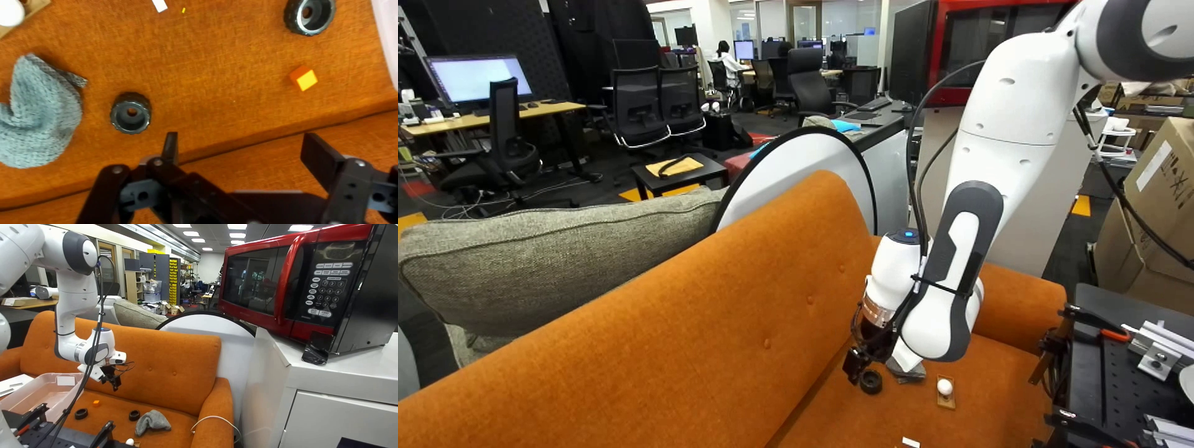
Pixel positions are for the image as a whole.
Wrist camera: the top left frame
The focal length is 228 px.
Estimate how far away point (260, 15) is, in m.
0.317
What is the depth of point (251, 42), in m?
0.332
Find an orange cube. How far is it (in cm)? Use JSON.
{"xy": [304, 78], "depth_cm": 34.9}
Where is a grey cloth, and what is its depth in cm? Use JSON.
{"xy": [40, 114], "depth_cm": 29.2}
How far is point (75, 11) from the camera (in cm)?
28.3
